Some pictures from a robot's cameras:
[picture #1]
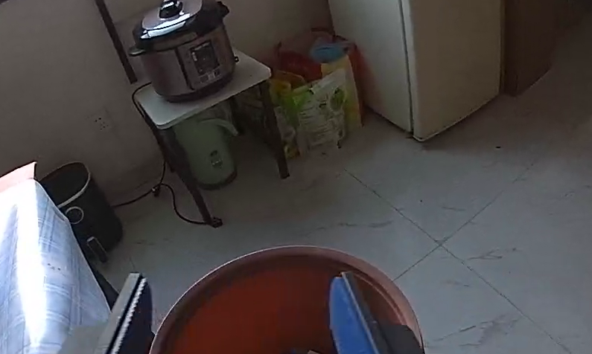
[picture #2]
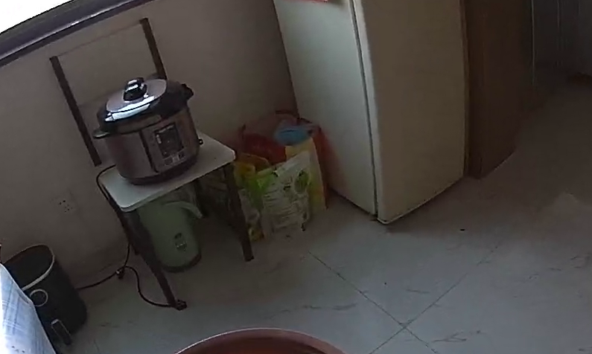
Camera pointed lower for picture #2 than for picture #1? No.
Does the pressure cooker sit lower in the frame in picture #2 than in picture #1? Yes.
